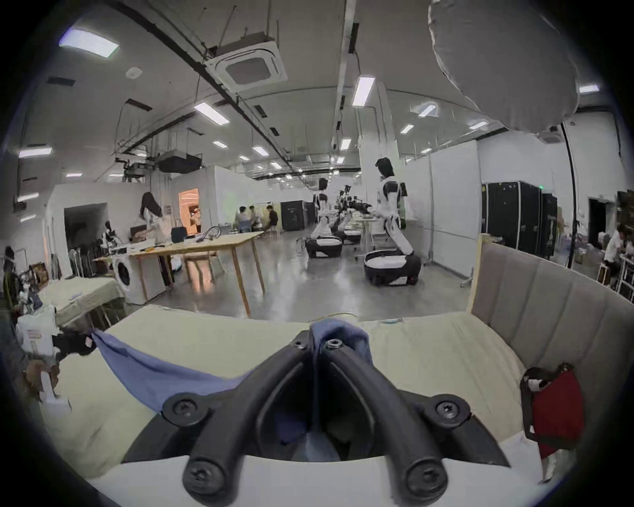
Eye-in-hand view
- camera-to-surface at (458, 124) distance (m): 5.08
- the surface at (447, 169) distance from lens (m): 2.04
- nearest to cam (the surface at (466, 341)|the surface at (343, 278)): surface at (466, 341)
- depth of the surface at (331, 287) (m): 2.31
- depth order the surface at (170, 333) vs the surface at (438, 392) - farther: surface at (170, 333)
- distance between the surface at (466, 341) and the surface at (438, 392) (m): 0.28
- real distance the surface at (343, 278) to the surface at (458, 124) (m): 8.38
